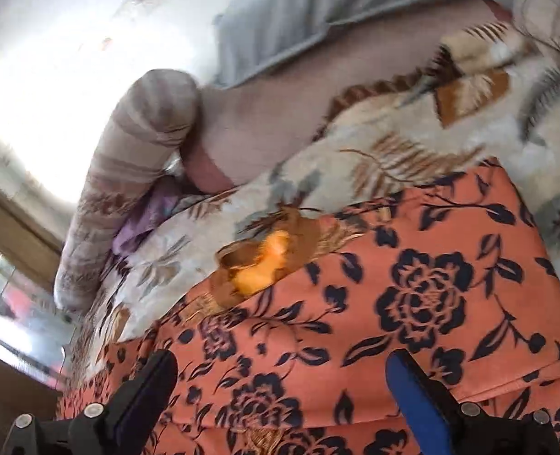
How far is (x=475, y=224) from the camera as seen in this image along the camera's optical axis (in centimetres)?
20.3

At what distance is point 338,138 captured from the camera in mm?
473

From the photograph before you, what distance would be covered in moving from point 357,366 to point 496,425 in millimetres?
143

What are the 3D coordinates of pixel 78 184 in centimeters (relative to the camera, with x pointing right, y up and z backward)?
(-81.6, 21.0, -94.1)

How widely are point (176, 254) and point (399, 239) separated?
0.45 meters

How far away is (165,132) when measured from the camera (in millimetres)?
457

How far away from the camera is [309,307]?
25.4 cm

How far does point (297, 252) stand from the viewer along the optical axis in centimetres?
31.7

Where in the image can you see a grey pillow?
(320, 3)

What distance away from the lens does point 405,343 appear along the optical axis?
178mm

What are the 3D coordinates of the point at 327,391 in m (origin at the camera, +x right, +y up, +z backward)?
(0.036, -0.121, -0.184)

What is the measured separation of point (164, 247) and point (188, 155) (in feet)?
0.69

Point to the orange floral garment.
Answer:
(327,387)

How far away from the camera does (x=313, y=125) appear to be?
0.50 meters

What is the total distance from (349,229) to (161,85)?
40.4cm

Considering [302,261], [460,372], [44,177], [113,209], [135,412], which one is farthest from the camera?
[44,177]

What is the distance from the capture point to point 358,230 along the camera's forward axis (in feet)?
0.92

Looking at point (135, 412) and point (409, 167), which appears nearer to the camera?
point (135, 412)

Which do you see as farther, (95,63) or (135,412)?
(95,63)
